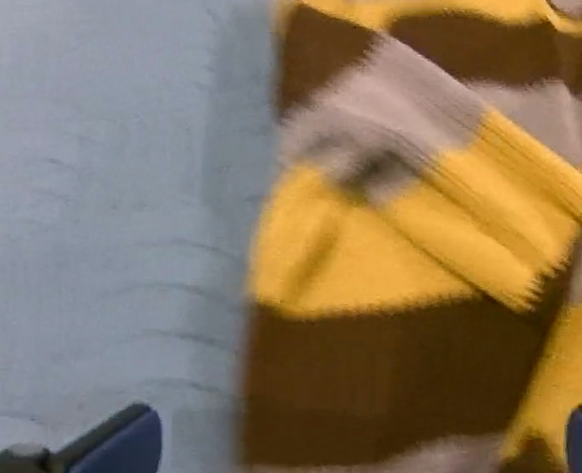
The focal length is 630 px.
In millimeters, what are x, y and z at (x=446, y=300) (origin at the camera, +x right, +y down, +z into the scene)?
(62, 25, 242)

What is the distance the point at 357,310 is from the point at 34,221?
151 mm

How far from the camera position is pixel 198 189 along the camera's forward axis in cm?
28.7

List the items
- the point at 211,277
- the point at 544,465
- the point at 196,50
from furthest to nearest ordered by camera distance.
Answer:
1. the point at 196,50
2. the point at 211,277
3. the point at 544,465

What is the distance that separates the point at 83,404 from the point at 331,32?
220 millimetres

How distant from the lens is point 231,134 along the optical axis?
0.313 metres

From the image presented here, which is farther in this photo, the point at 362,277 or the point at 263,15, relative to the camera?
the point at 263,15

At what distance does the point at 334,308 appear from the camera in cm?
23.8

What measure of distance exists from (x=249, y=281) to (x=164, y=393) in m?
0.059

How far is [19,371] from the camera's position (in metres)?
0.222

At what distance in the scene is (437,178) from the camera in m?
0.255

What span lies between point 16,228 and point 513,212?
21.9 cm

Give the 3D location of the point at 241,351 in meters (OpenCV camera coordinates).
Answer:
(-0.019, 0.043, 0.233)

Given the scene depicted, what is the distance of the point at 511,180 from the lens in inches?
10.78

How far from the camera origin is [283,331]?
9.11 inches

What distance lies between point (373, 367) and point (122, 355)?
9.5 centimetres

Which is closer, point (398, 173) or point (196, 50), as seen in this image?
point (398, 173)

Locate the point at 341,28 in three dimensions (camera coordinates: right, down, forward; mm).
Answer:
(25, -111, 319)

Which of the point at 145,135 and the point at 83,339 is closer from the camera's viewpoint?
the point at 83,339

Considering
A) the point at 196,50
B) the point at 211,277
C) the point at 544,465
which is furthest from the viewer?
the point at 196,50

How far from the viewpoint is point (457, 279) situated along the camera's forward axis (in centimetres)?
24.9

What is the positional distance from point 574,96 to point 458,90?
107 millimetres

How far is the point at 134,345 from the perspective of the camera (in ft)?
0.762
